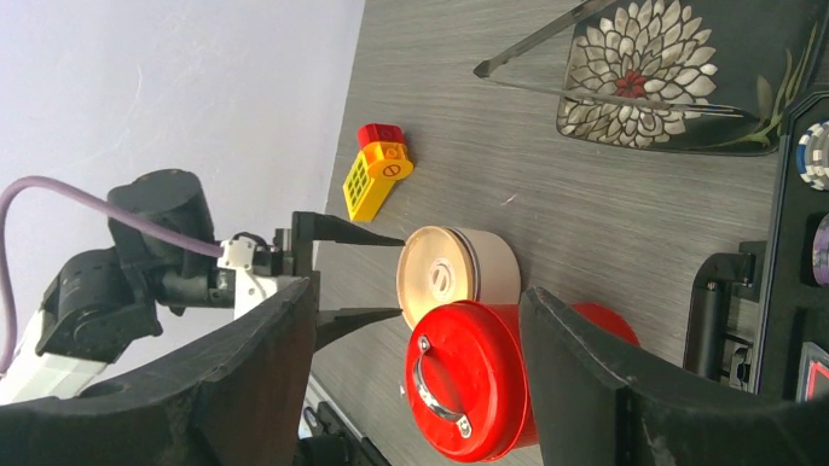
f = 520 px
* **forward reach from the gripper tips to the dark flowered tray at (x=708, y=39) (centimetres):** 27.2
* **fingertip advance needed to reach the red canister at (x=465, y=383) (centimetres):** 6.0
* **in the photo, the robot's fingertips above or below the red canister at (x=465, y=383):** above
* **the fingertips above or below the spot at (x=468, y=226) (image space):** below
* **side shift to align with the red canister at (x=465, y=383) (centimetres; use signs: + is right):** 2.9
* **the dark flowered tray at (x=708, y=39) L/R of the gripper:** right
